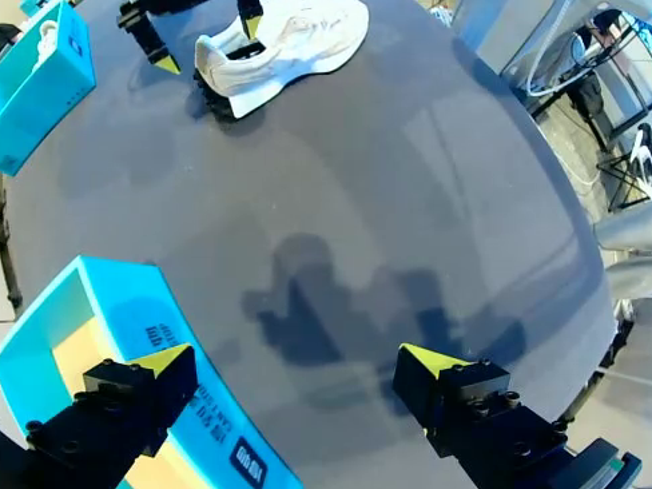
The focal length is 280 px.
What distance is the point at (178, 310) from the camera at (m)? Reply in plain English.
The z-distance from the camera to the point at (178, 310) is 0.306 m.

depth check: the point at (303, 68) beyond the shoe seen at (289, 35)? (Y/N)
Y

Check whether the point at (420, 18) lies at a greater depth than the point at (485, 350). (Y/N)
Y

